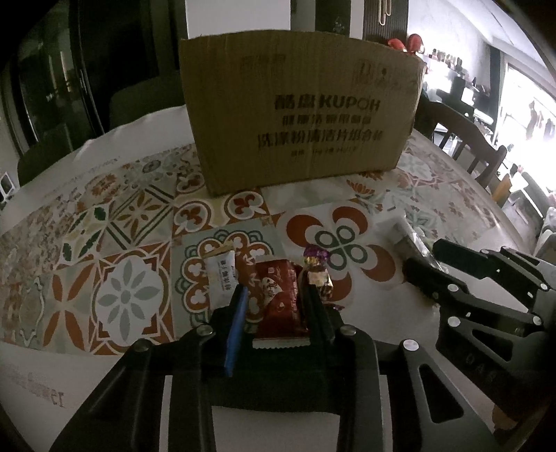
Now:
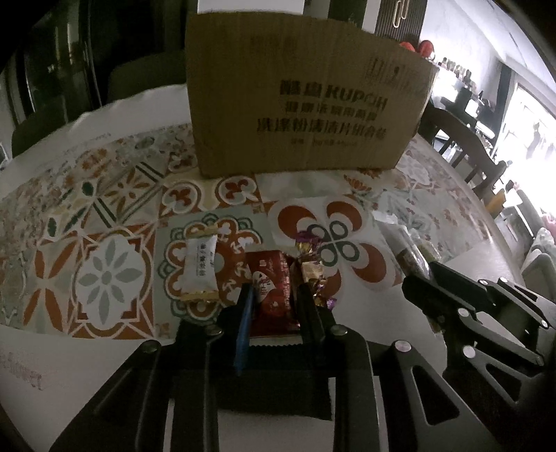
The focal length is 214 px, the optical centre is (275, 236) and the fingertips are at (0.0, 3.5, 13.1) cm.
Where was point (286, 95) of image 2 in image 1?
[281, 110]
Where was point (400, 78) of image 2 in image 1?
[389, 78]
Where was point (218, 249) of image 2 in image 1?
[236, 263]
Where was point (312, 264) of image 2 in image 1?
[318, 273]
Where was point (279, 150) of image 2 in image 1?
[281, 163]
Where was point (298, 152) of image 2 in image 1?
[300, 163]
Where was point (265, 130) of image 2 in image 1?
[265, 145]
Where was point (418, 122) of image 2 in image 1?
[412, 120]
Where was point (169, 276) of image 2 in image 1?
[186, 291]
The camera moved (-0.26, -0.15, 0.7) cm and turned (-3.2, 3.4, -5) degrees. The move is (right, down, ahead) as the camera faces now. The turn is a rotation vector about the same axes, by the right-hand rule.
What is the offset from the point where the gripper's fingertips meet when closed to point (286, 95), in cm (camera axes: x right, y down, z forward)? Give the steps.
Match in image 1: (281, 110)
Lens distortion: too large to triangulate
Depth ~ 13.6 cm
Right of the camera ~ 0.8 cm
Down from the camera ~ -10.6 cm
Offset = (right, down, depth) - fingertips = (0.8, -10.6, 13.6) - (0.0, 3.5, 13.1) = (0.8, -14.1, 0.5) cm
Between the fingers? no
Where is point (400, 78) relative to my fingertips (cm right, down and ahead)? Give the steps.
Match in image 1: (389, 78)
Lens distortion: too large to triangulate
Depth ~ 12.5 cm
Right of the camera ~ 11.1 cm
Down from the camera ~ -14.0 cm
Offset = (right, down, depth) - fingertips = (11.1, -14.0, 12.5) - (0.0, 3.5, 13.1) = (11.1, -17.5, -0.6) cm
Between the fingers? no
